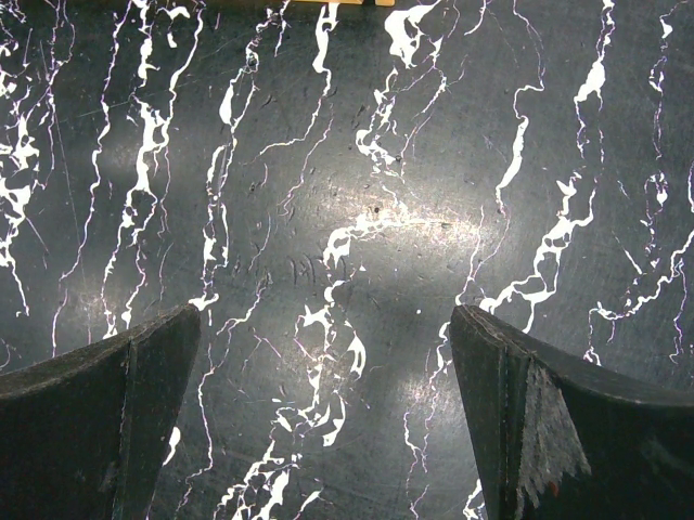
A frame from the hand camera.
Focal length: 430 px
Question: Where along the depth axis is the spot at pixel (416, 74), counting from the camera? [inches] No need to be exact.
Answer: The spot at pixel (416, 74) has a depth from the camera of 11 inches.

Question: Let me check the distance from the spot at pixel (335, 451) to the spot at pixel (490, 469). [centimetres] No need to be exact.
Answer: The distance of the spot at pixel (335, 451) from the spot at pixel (490, 469) is about 20 centimetres.

